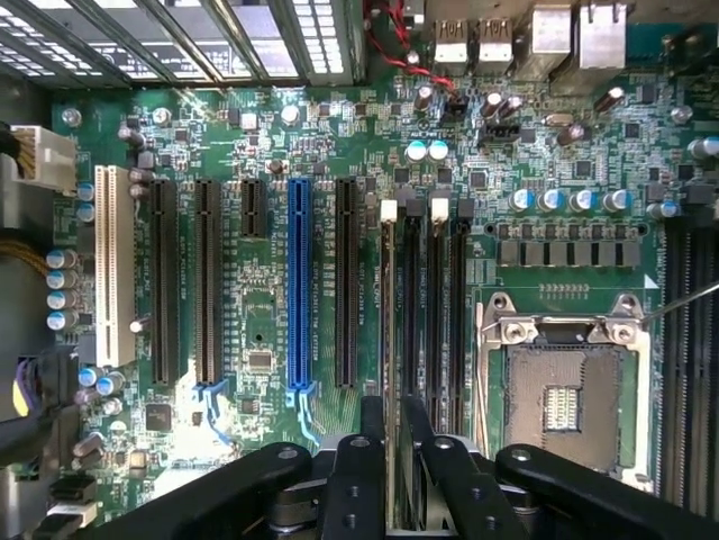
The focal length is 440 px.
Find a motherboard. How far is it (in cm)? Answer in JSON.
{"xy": [296, 252], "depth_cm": 19.1}
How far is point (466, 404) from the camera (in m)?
0.196
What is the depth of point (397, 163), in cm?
19.6
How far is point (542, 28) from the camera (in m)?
0.165
